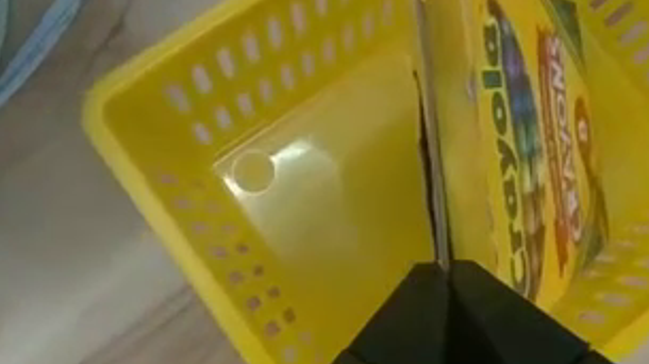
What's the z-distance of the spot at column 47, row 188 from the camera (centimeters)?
20.4

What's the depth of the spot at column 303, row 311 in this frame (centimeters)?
19.4

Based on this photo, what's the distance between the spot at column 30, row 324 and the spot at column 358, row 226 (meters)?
0.095

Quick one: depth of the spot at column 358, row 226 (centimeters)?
20.2

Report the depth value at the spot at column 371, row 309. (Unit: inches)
7.8

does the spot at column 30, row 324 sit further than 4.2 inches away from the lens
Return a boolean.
true

